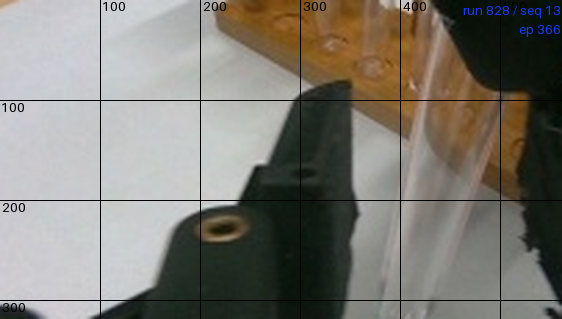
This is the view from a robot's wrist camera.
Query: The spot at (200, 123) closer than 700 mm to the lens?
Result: yep
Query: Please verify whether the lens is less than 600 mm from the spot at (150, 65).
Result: yep
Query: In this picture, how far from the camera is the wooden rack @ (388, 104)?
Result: 276 mm
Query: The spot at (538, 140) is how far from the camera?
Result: 86 mm
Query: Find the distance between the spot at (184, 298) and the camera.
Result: 64 mm
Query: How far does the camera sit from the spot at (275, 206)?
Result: 77 mm
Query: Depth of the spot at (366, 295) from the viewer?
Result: 226 mm
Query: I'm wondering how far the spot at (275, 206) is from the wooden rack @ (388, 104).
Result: 207 mm
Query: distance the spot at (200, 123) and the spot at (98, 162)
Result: 48 mm
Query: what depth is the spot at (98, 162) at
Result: 289 mm
